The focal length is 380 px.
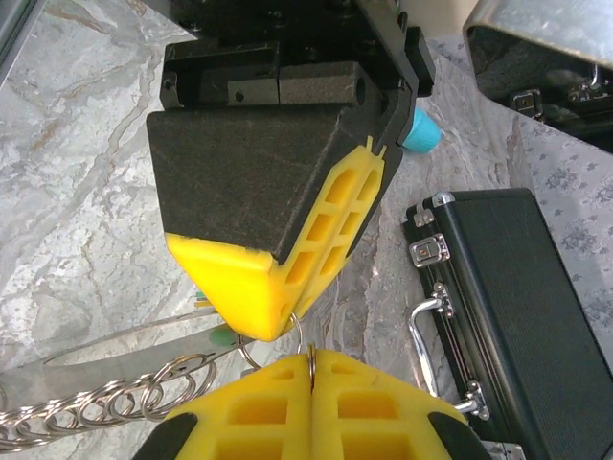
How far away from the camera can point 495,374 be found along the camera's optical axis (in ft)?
1.09

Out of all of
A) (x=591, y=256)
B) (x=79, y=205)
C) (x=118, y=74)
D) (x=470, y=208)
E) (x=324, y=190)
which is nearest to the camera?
(x=324, y=190)

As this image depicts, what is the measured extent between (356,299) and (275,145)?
0.28 m

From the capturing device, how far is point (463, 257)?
1.152 feet

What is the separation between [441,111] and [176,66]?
52.5 cm

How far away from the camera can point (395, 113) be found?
0.10 meters

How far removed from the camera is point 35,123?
0.24 metres

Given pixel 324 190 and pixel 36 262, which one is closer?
pixel 324 190

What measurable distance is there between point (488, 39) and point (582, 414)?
431 mm

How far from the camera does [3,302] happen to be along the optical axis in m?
0.20

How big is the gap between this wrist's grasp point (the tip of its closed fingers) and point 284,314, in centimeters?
1.8

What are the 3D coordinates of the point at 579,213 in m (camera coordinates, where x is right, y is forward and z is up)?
(0.446, 0.606, 0.028)

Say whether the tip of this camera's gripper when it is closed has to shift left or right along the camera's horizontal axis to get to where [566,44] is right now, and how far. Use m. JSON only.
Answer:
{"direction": "right", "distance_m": 0.044}

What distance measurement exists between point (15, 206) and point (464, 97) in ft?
2.04

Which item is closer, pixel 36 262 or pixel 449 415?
pixel 449 415

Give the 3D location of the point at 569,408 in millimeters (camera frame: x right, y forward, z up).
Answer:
(250, 354, -171)

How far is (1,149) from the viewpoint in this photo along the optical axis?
226 mm

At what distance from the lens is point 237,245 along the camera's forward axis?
0.09 metres

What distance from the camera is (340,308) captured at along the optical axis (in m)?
0.33

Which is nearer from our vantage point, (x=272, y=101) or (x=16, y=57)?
(x=272, y=101)

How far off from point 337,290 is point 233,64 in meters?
0.26

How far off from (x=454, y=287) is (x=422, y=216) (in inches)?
2.98

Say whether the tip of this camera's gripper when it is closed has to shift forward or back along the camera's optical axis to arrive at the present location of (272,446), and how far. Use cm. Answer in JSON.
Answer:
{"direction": "back", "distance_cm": 3.5}

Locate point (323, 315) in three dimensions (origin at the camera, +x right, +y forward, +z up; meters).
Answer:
(0.013, 0.314, -0.072)

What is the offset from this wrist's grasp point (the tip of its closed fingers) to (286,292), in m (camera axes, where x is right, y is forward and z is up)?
(-0.007, 0.005, 0.019)

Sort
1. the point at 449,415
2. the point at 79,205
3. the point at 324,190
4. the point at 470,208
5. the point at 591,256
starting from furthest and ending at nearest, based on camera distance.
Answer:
1. the point at 591,256
2. the point at 470,208
3. the point at 79,205
4. the point at 324,190
5. the point at 449,415

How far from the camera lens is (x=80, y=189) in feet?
0.80
